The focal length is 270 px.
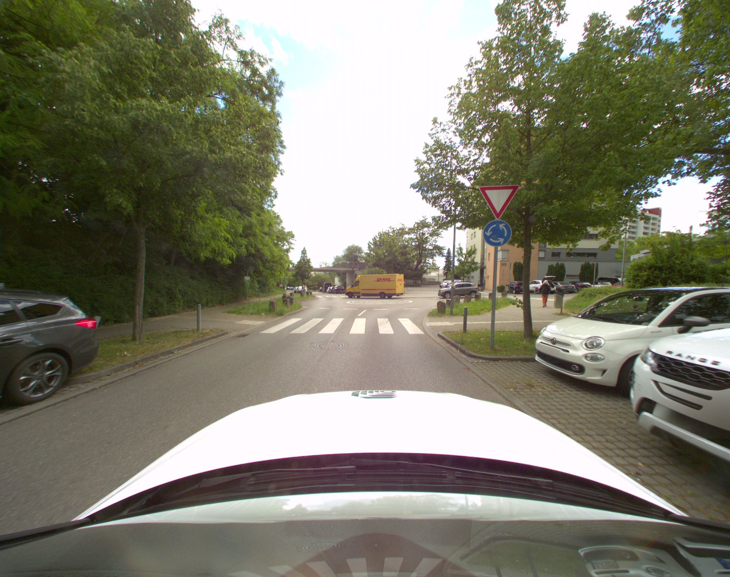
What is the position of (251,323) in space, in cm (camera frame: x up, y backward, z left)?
(-140, -1074, 465)

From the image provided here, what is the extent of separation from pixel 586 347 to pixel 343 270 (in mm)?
57855

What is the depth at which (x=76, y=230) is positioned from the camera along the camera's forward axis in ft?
29.9

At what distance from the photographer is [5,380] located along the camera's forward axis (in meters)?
3.22

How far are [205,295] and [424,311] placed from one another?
12.1m

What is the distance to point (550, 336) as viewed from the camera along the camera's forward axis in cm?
454

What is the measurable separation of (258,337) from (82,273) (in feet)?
20.8

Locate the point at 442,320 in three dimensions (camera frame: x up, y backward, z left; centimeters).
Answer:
(-143, -1165, -308)

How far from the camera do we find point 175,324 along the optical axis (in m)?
9.20

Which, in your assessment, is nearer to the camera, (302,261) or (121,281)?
(121,281)

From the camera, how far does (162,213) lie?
19.1 ft

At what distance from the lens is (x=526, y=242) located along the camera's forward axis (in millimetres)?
7425

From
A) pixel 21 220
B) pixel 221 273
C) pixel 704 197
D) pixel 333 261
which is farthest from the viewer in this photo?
pixel 333 261

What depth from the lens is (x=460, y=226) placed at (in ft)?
28.0

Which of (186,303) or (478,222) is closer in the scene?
(478,222)

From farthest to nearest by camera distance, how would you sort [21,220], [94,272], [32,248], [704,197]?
1. [704,197]
2. [94,272]
3. [32,248]
4. [21,220]

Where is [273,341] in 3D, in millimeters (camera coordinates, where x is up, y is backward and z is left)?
(-1502, -7576, 2690)

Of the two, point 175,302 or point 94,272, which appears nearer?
point 94,272

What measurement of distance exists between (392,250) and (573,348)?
36.0 meters

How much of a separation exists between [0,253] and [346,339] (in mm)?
8814

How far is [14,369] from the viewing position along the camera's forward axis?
10.7 feet

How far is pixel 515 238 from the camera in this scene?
352 inches

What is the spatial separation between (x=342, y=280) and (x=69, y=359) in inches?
2755
